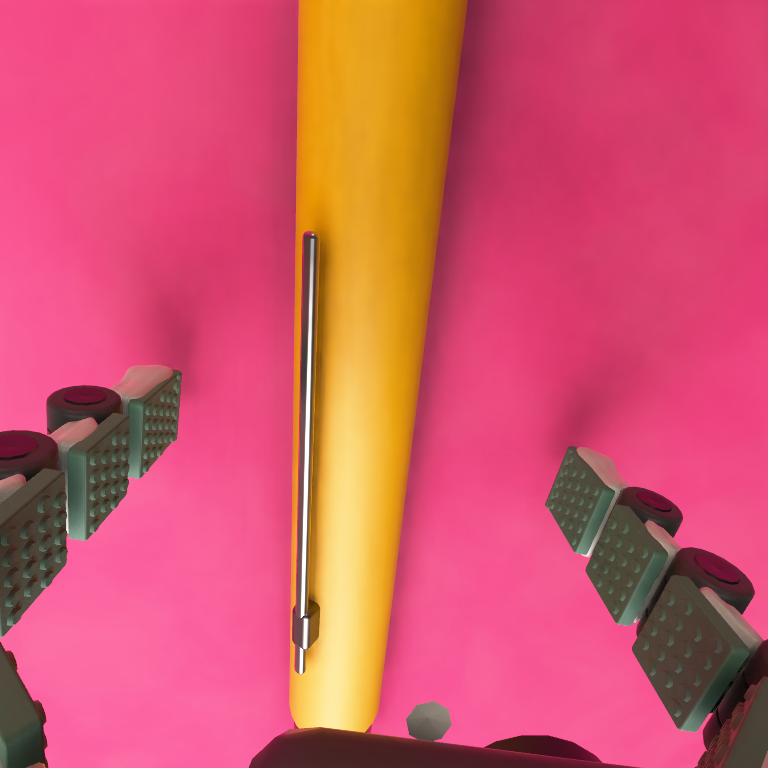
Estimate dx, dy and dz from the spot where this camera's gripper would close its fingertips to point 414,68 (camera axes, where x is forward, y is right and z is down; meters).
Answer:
(-0.053, 0.009, -0.079)

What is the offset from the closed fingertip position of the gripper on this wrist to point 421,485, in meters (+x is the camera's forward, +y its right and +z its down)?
(0.022, 0.016, 0.018)

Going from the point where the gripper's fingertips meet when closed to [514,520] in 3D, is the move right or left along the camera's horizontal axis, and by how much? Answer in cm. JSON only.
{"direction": "right", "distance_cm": 5.0}

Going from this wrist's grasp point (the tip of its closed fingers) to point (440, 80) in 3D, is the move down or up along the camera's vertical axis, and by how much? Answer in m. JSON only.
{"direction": "up", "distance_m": 0.080}

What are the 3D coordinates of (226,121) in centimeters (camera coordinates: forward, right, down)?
(12.8, -4.1, -6.9)

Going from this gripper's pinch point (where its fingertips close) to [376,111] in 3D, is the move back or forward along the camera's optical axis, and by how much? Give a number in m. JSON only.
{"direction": "back", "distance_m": 0.051}

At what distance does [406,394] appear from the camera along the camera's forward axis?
12.9cm

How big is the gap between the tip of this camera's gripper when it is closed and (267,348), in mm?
44

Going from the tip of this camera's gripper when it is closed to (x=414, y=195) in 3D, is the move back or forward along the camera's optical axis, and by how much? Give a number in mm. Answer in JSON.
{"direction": "back", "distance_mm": 42}

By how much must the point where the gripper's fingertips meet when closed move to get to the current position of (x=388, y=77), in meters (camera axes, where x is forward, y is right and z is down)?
(-0.053, 0.004, -0.077)

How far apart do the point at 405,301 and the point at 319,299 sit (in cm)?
2.0

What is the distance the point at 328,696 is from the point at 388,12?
0.19m

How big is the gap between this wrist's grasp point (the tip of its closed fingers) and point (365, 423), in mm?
24

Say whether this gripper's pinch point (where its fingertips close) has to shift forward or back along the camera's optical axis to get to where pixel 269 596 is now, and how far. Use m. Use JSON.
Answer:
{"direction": "forward", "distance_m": 0.039}

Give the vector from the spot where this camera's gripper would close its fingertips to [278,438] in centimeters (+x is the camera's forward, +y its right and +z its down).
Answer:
(1.4, -3.2, 0.1)

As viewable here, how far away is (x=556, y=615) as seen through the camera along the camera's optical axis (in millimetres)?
194

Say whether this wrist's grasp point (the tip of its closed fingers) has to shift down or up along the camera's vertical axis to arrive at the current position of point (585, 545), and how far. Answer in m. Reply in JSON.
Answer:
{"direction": "down", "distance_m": 0.027}

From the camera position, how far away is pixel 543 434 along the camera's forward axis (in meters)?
0.16

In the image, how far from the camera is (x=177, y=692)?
20.6 cm

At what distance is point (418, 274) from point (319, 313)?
2.5 cm
